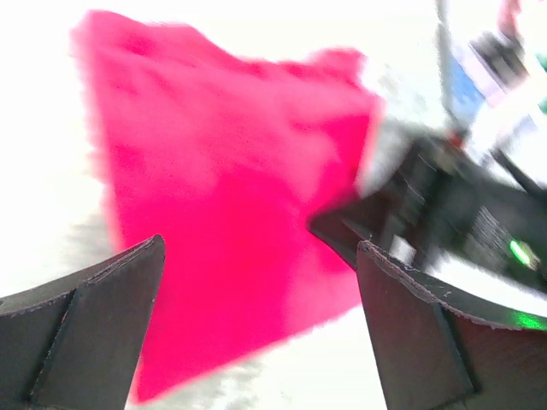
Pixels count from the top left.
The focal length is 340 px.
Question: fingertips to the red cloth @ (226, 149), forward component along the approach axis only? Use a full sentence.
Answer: Depth-wise, along the approach, the red cloth @ (226, 149) lies in front of the fingers by 4.0 in.

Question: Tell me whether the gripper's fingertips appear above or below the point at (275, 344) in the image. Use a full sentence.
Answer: In the image, the gripper's fingertips are above the point at (275, 344).

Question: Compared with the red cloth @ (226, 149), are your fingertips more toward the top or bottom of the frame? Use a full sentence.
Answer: The fingertips are closer to the bottom edge than the red cloth @ (226, 149).

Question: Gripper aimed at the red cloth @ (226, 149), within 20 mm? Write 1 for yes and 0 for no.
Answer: 0

